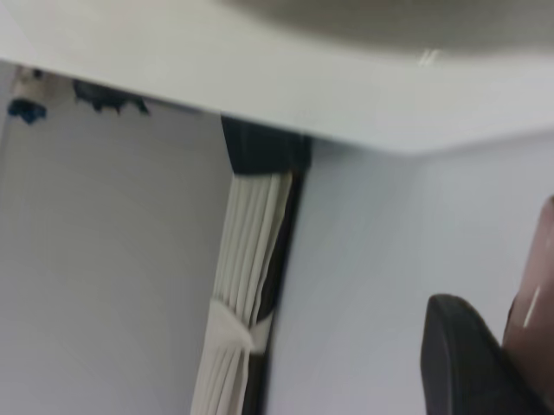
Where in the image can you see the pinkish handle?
(537,311)

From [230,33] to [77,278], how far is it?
122.0 centimetres

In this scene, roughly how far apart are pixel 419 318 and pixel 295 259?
54.1 centimetres

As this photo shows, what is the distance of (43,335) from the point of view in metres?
1.437

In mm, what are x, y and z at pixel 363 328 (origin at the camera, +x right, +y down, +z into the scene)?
(119, 168, 781)

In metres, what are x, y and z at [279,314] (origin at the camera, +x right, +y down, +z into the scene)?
(-0.008, 0.229, 1.203)

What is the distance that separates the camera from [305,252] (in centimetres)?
110.2

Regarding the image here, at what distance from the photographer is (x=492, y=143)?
0.569 m

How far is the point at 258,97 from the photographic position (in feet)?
1.807

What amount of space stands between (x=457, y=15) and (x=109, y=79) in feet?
1.325

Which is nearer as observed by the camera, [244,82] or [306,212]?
[244,82]

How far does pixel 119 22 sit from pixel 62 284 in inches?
46.67

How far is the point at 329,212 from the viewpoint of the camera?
3.332 ft

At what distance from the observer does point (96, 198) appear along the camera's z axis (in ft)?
4.803

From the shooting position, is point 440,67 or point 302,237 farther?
point 302,237

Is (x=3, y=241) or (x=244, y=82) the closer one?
(x=244, y=82)

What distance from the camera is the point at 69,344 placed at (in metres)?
1.450

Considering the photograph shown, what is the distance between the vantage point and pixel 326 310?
0.938 metres
